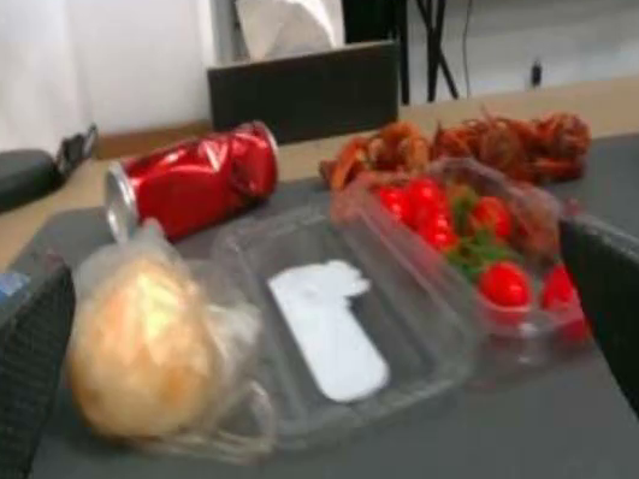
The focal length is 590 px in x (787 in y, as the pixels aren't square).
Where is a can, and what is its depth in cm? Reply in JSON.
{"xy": [194, 183], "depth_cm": 47.5}
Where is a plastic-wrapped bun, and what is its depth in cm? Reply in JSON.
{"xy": [146, 358], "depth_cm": 26.0}
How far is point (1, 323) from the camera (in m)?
0.092
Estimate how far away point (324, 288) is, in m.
0.366
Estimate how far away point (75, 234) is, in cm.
52.6
